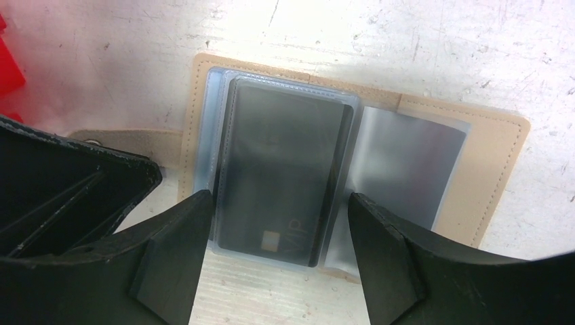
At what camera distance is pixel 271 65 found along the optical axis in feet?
0.473

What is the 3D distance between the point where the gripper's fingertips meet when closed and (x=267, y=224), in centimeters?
1.5

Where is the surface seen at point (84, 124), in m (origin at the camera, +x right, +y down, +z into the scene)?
(-0.113, -0.021, 0.164)

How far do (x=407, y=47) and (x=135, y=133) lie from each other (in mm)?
147

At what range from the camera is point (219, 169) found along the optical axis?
0.147 meters

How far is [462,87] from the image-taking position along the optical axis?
0.446 feet

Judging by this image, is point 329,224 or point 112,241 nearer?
point 112,241

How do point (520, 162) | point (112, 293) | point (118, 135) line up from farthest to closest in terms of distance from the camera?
point (118, 135), point (520, 162), point (112, 293)

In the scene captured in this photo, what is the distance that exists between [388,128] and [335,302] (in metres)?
0.106

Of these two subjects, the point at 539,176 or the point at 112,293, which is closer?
the point at 112,293

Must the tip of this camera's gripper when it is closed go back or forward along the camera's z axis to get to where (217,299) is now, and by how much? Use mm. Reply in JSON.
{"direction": "forward", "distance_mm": 33}

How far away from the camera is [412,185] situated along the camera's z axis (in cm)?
15.0

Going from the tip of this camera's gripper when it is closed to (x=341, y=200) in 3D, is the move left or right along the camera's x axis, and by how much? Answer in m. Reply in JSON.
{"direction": "right", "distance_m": 0.032}

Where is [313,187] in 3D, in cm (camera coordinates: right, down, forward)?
(1.4, 1.2, 14.6)

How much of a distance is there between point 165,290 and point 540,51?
178 millimetres

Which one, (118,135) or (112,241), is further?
(118,135)

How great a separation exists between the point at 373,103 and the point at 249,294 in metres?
0.132

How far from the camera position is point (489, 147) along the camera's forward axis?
14.1 cm

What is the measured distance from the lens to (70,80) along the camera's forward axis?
0.159m

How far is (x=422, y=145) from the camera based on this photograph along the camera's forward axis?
144 mm

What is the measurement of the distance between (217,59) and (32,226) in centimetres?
10.2

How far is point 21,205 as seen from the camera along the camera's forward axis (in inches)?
3.98

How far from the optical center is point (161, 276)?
88mm

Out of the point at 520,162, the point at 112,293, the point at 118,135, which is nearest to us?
the point at 112,293

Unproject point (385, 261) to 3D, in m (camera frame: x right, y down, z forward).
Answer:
(0.033, 0.033, 0.096)

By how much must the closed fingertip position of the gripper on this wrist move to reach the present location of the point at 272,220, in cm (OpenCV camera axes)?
(-0.3, 1.2, 0.2)

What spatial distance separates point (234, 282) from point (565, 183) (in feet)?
0.596
